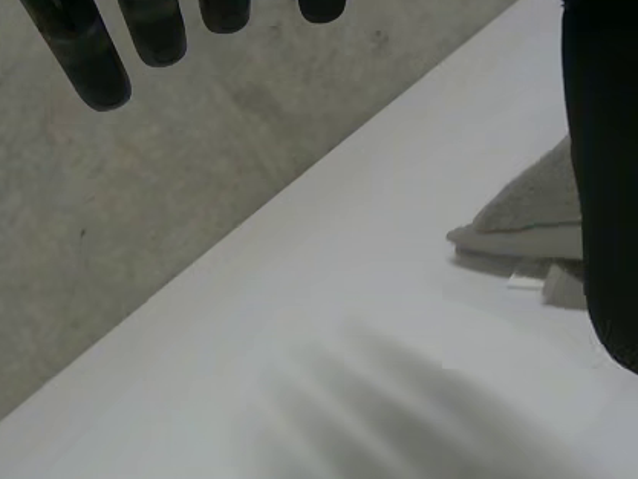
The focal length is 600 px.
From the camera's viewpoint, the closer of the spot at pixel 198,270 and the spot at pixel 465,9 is the spot at pixel 198,270.
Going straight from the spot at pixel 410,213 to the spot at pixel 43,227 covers 40.2 cm.
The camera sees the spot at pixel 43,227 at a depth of 62.8 cm.
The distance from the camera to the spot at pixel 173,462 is 33.7 cm.
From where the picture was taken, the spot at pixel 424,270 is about 34.8 cm away.
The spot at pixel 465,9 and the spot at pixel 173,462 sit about 68.8 cm from each other.
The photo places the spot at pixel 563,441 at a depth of 19.5 cm.
